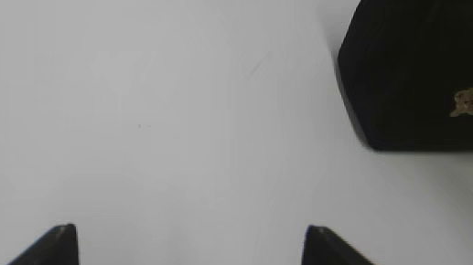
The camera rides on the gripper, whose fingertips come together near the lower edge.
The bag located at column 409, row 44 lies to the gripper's right.
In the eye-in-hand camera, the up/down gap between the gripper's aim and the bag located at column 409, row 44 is 0.5 in up.
